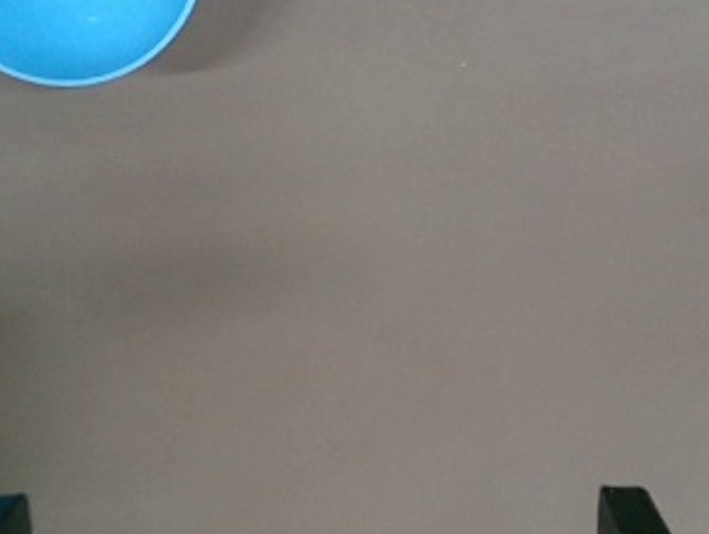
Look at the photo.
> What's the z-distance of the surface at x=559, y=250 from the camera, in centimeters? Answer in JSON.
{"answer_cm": 53.3}
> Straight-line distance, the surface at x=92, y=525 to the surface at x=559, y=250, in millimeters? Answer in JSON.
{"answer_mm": 324}
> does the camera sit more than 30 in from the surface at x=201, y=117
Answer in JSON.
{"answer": false}
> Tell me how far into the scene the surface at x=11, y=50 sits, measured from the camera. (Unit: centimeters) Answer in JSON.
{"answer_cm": 45.1}
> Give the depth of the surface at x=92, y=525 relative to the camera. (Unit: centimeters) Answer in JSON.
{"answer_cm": 60.2}
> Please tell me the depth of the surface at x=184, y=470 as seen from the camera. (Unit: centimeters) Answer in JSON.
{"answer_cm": 58.7}
